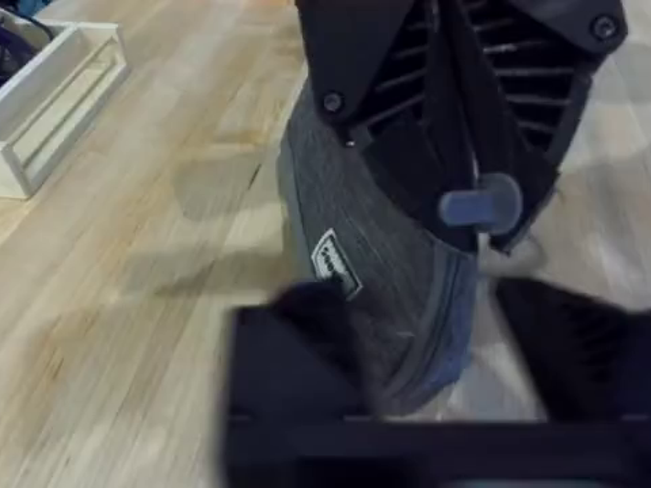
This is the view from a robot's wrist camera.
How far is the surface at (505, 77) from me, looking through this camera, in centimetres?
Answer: 14.7
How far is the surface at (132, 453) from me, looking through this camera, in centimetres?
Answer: 21.8
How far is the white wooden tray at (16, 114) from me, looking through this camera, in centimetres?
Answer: 35.2
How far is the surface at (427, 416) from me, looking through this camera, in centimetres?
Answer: 23.2
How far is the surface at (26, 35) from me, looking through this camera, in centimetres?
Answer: 41.8
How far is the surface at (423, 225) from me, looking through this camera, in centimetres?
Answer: 15.6
